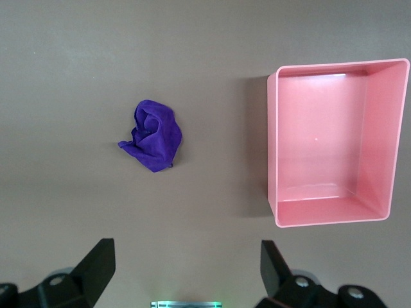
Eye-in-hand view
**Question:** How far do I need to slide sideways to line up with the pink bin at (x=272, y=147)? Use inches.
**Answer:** Right by 5.9 inches

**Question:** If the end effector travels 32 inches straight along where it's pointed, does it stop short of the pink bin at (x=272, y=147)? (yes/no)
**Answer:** No

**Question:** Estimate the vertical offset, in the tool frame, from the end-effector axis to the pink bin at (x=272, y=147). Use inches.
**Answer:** Up by 1.4 inches

